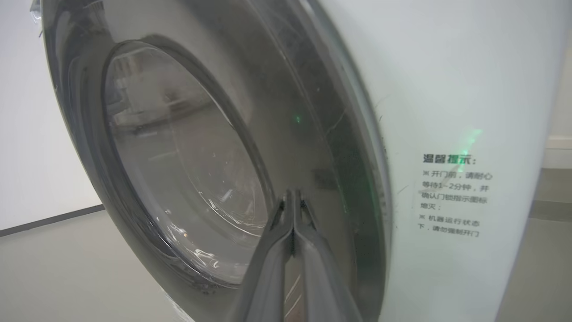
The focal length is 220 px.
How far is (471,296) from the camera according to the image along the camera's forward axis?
5.14 inches

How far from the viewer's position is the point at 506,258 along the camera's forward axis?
10.9 centimetres

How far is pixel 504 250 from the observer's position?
0.107 m

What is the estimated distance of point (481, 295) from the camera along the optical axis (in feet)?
0.415

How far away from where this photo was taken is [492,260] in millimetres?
112
